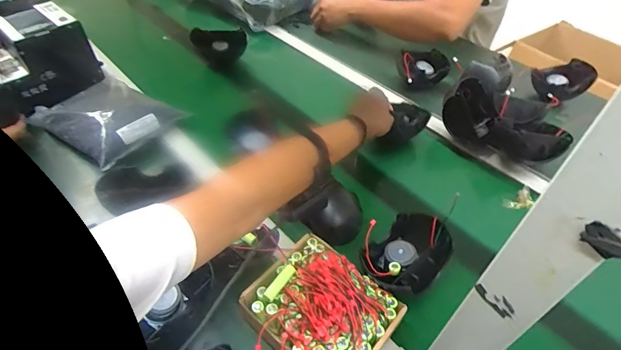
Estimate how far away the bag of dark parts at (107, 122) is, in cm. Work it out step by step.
Edges: (26, 119), (187, 114)
Actual size ≈ 32.1 cm
Size in the image = √((187 − 26)² + (119 − 114)²) = 161 px
Focal length ≈ 380 px
Distance from the camera = focal length × actual size / size in the image = 380 × 32.1 / 161 = 75.8 cm
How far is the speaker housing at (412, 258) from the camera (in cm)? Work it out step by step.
Edges: (360, 253), (452, 253)
Actual size ≈ 12.7 cm
Size in the image = 452 − 360 = 92 px
Distance from the camera = focal length × actual size / size in the image = 380 × 12.7 / 92 = 52.5 cm
